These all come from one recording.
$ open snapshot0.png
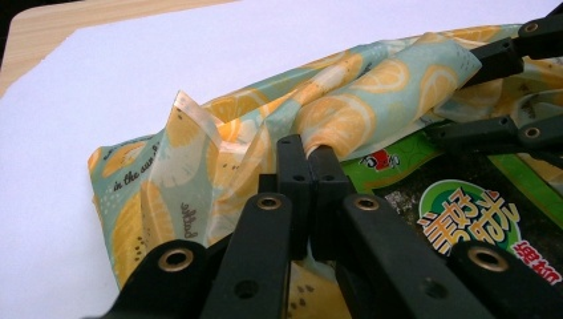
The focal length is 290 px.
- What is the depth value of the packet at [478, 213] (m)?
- Approx. 0.153 m
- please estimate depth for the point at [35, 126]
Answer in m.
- Approx. 0.198 m
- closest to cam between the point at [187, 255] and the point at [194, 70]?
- The point at [187, 255]
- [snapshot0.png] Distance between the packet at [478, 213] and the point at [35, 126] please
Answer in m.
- Approx. 0.285 m
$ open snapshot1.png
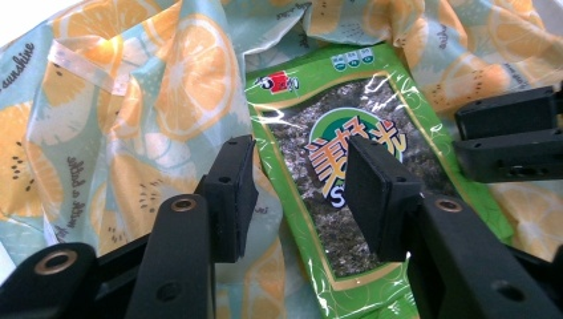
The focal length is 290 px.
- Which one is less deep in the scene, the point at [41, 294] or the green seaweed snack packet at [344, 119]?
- The point at [41, 294]
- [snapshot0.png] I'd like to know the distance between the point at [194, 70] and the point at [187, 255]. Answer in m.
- Approx. 0.209 m
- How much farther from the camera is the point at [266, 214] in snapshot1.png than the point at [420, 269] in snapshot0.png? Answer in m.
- 0.063 m
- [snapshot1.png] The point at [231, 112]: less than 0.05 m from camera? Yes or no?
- No
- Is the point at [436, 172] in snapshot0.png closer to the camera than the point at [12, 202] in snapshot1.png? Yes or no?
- No
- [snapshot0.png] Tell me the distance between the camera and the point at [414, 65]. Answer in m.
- Approx. 0.121 m
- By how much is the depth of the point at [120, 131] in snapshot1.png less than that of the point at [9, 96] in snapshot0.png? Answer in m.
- 0.095 m
